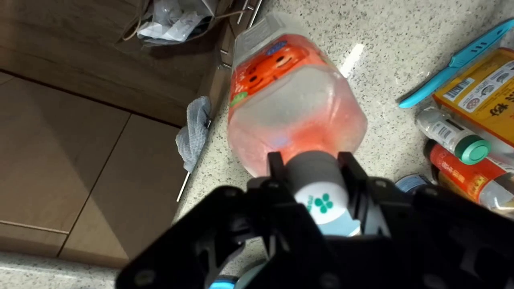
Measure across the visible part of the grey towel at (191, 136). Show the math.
True span ≈ 14.0 cm
Edge pixels: (183, 160), (207, 97)
Span in the image = √((207 - 183)² + (160 - 97)²) = 67 px
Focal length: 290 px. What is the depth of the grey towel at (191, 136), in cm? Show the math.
Distance from the camera = focal length · true span / span in the image = 290 · 14.0 / 67 = 60.6 cm
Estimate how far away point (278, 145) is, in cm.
18.1
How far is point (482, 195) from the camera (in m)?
0.43
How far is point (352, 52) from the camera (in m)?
0.43
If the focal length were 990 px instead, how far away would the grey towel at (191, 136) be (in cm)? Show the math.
Distance from the camera = focal length · true span / span in the image = 990 · 14.0 / 67 = 206.9 cm
